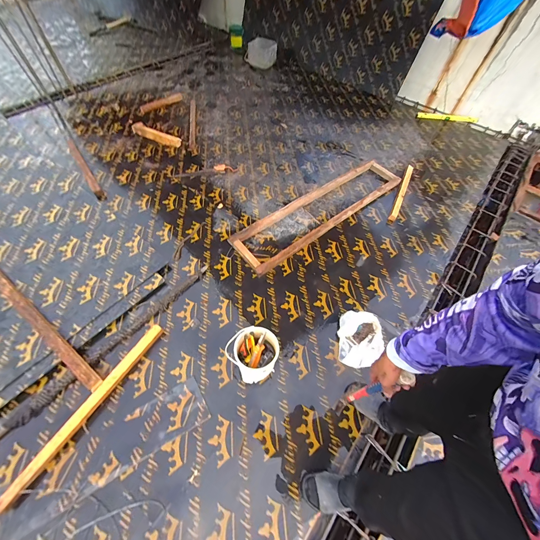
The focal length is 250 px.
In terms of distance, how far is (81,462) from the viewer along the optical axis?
93.8cm

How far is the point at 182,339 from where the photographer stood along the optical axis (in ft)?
3.97

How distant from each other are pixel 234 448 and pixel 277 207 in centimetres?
139.3

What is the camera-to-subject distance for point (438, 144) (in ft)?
7.53

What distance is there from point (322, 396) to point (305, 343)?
0.793 ft

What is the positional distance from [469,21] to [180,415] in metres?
1.59

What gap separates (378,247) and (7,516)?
200.1cm

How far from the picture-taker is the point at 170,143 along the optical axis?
2.05 meters

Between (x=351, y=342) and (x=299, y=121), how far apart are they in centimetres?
221.2

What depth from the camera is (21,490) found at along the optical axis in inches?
33.84

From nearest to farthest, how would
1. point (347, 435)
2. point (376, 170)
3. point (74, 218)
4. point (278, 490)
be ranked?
1. point (278, 490)
2. point (347, 435)
3. point (74, 218)
4. point (376, 170)

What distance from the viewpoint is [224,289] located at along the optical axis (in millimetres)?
1365

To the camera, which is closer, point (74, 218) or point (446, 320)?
point (446, 320)

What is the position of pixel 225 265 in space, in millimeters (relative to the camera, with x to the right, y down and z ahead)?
(-261, -29, 1454)

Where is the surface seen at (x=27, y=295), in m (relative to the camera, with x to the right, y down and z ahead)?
(-1.207, 0.127, 1.248)

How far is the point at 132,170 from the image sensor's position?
6.261 ft

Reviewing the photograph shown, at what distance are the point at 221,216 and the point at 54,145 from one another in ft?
5.44

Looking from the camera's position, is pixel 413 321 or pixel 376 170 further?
pixel 376 170

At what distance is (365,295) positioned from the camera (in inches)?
55.13

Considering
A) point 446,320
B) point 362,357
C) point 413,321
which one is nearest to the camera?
point 446,320

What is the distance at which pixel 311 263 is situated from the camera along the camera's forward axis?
4.906 ft

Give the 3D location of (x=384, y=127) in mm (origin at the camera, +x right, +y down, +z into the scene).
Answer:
(1102, -1369, 2404)

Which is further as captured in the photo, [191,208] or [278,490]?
[191,208]
